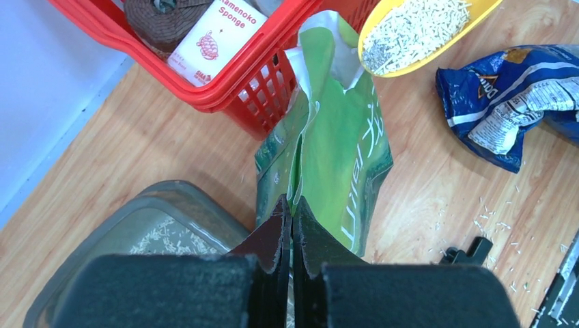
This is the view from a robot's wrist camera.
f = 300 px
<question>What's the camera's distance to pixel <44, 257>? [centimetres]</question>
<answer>approx. 44.4 cm</answer>
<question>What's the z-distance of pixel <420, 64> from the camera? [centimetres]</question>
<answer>approx. 19.6 cm</answer>
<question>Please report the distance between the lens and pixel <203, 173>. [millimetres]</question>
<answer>approx. 452 mm</answer>
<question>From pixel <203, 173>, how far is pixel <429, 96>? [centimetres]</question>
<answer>approx. 36.5 cm</answer>
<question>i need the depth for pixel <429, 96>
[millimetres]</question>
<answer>approx. 448 mm</answer>
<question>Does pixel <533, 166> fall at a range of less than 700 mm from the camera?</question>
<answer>yes</answer>
